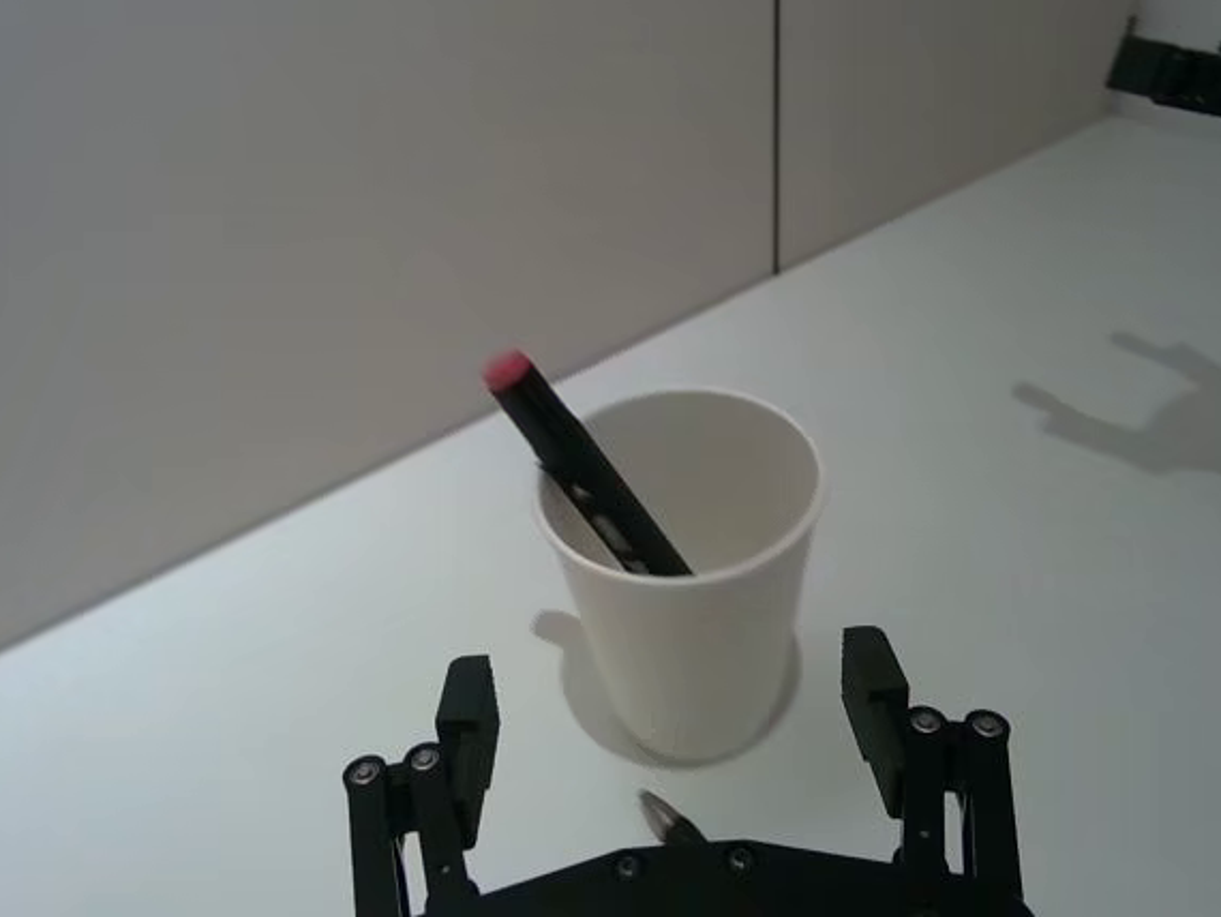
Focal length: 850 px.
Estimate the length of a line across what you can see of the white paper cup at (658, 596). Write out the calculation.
Actual size ≈ 12.1 cm
Edges: (631, 732), (701, 389)
Size in pixels = sqrt((701 - 631)^2 + (732 - 389)^2) = 350 px
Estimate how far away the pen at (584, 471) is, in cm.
26.8
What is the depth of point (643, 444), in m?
0.296
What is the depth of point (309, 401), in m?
0.410
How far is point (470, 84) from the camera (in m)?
0.387
